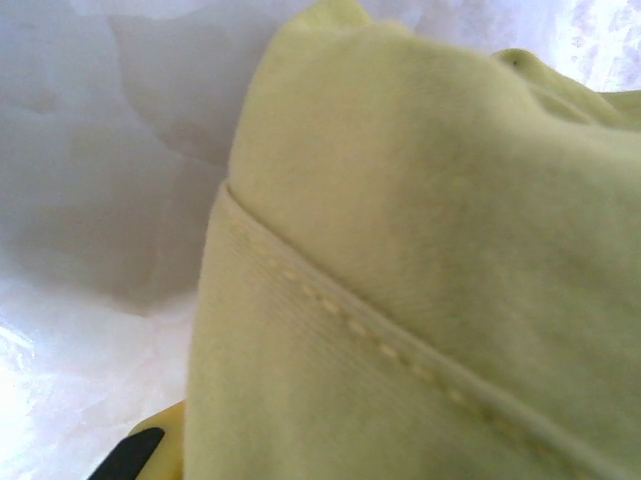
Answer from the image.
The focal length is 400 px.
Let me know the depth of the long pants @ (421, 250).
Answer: Close to 5.8 centimetres.
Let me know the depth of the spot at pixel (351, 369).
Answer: Close to 5.5 centimetres.
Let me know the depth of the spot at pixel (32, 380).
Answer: Close to 8.7 centimetres.
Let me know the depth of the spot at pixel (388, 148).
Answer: Close to 6.4 centimetres.
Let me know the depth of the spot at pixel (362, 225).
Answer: Close to 6.2 centimetres.
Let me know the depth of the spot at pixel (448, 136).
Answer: Close to 6.2 centimetres.
